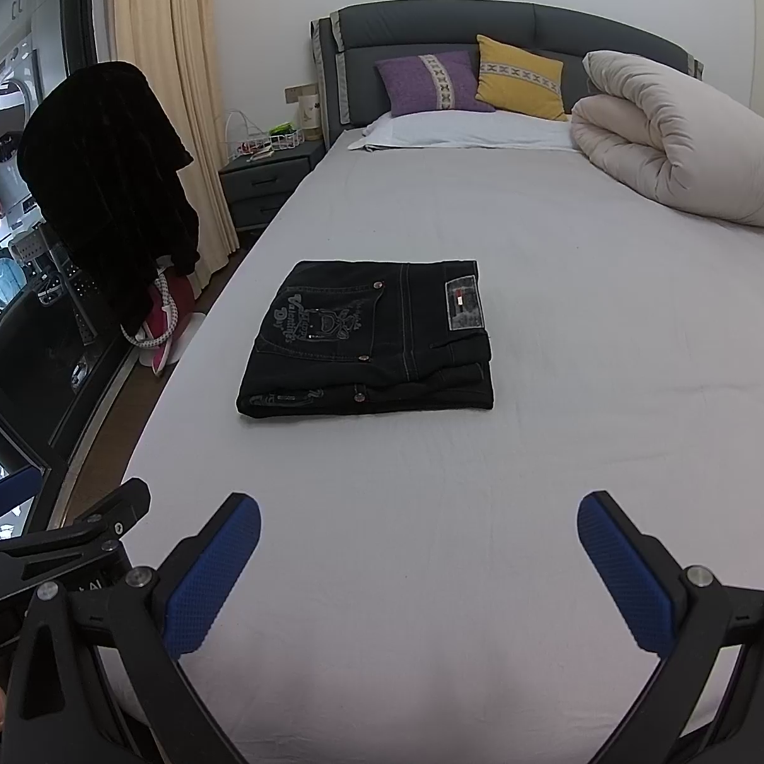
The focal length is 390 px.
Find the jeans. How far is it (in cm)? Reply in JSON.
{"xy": [351, 338], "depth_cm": 38.5}
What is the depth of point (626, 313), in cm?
42.9
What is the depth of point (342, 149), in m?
1.21
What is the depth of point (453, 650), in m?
0.20
